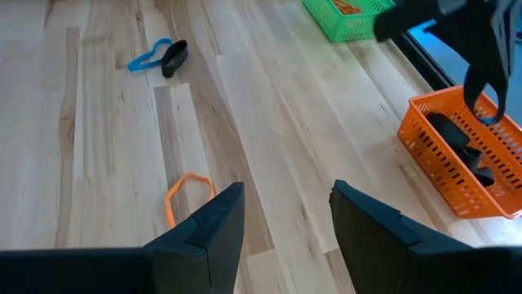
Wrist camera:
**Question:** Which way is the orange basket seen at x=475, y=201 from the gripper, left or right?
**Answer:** right

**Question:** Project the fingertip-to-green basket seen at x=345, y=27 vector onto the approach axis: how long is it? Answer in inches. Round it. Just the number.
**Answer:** 14

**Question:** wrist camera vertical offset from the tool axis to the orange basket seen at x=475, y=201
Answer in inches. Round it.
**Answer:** down 4

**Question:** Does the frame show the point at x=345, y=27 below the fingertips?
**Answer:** no

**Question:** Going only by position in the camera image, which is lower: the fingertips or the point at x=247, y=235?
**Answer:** the point at x=247, y=235

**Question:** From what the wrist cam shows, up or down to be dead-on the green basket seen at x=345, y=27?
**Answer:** up

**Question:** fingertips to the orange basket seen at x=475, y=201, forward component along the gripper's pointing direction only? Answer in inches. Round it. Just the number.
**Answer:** 5

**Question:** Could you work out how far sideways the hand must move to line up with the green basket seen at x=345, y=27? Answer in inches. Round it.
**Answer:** right 4

